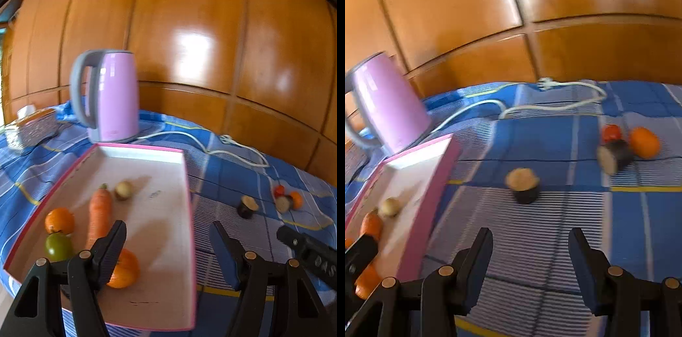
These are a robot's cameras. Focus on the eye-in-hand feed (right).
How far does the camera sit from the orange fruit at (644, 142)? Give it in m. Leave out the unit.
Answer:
0.189
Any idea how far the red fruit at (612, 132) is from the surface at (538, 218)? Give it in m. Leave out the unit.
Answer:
0.140
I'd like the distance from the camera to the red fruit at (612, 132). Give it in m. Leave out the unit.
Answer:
0.225
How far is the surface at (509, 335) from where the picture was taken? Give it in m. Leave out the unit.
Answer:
0.107
